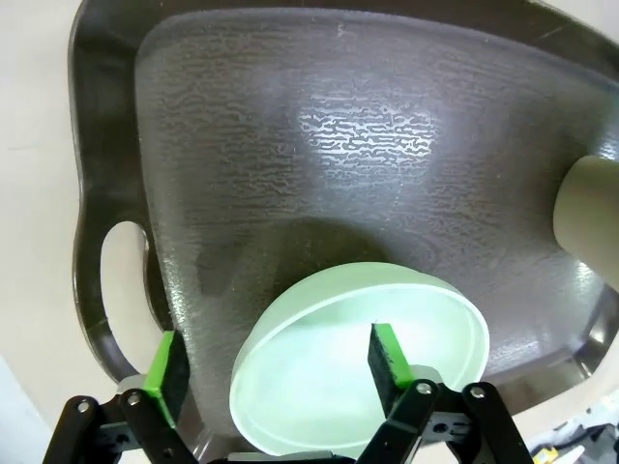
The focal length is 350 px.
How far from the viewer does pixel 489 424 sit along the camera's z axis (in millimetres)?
78

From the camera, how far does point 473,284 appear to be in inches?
7.54

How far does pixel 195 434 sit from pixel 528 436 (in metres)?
0.401

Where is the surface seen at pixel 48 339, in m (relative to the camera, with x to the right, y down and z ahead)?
(-0.155, 0.061, 0.169)

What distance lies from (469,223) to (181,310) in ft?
0.516

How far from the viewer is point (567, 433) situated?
0.724 metres

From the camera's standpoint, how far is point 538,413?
0.305m

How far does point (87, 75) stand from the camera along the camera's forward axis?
0.338 ft

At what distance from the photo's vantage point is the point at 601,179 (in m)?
0.146

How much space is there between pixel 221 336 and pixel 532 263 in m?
0.196

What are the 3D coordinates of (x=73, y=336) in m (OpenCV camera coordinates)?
(-0.134, 0.057, 0.171)

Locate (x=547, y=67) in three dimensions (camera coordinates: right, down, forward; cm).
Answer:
(13.1, -9.2, 13.9)

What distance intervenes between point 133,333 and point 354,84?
16.2cm

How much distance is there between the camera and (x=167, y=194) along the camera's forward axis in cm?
14.5

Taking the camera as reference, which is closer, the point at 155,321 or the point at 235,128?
the point at 235,128

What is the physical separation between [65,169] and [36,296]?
0.080m

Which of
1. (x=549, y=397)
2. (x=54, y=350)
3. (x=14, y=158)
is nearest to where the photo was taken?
(x=14, y=158)

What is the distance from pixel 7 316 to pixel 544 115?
0.335 metres

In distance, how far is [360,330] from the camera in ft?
0.571

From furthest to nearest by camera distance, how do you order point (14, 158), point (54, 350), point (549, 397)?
point (549, 397)
point (54, 350)
point (14, 158)

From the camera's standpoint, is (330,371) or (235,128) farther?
(330,371)

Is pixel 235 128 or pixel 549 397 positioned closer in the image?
pixel 235 128

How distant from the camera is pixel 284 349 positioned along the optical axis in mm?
168
